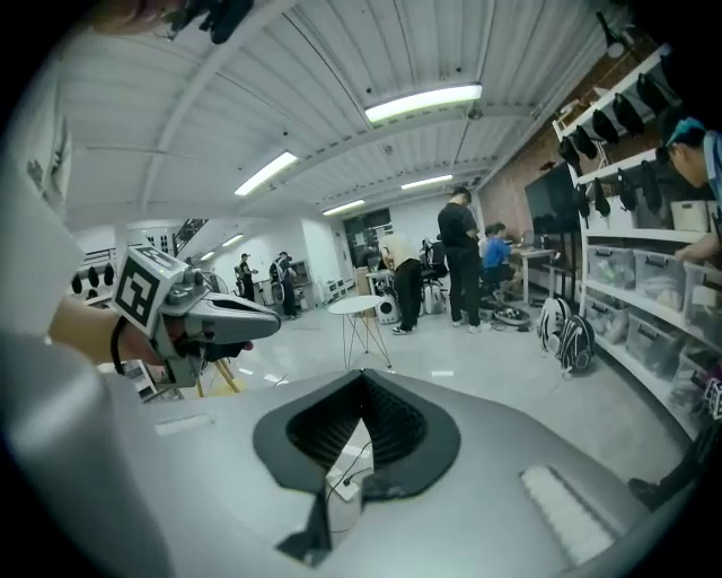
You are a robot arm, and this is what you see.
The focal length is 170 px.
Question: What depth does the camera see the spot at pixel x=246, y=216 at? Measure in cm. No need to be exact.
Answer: 363cm from the camera.

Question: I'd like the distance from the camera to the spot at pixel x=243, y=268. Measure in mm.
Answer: Its depth is about 4250mm.

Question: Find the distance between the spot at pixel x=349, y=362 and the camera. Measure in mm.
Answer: 1785mm, roughly.

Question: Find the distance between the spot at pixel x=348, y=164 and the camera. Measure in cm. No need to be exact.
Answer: Maybe 296cm.

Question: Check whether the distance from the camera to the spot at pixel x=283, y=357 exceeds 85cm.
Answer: yes

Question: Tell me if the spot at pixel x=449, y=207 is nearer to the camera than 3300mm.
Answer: yes

